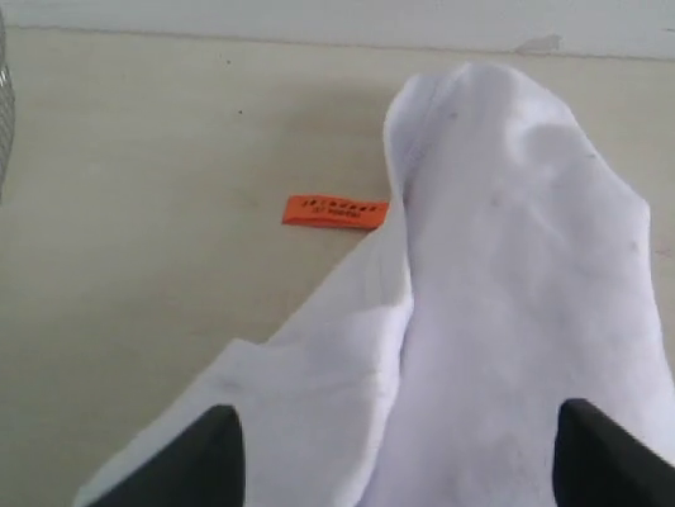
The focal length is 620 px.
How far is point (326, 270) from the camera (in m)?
0.267
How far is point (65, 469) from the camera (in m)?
0.241
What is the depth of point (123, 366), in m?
0.259
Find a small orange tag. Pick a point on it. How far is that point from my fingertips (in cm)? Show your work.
Where the fingertips would meet: at (399, 443), depth ≈ 12.0 cm
Small orange tag: at (307, 209), depth ≈ 28.1 cm
Forward = object depth − fingertip depth = 28.1 − 12.0 = 16.1 cm
Right of the fingertips ≈ -4.2 cm
Down from the fingertips ≈ -6.2 cm
Distance = √(forward² + right² + down²) = √(16.1² + (-4.2)² + (-6.2)²) = 17.8 cm
